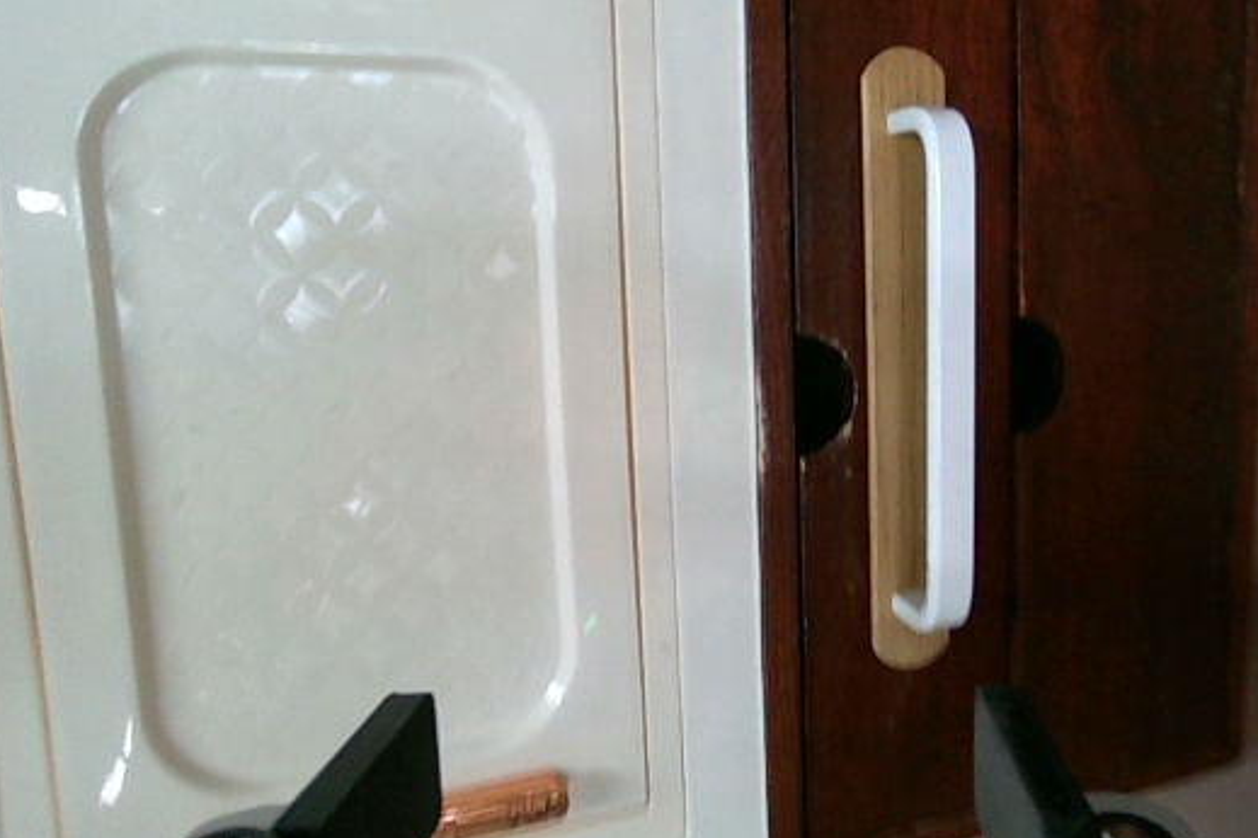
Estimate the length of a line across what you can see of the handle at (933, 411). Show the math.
Actual size ≈ 15.7 cm
Endpoints: (931, 109), (936, 630)
Apparent size = √((936 - 931)² + (630 - 109)²) = 521 px
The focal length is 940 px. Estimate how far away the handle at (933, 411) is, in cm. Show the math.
Distance = focal length × actual size / apparent size = 940 × 15.7 / 521 = 28.3 cm
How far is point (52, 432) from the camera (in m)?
0.234
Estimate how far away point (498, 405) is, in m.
0.273
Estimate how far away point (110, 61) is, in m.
0.229
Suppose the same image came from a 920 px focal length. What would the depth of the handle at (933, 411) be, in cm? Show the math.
Distance = focal length × actual size / apparent size = 920 × 15.7 / 521 = 27.7 cm
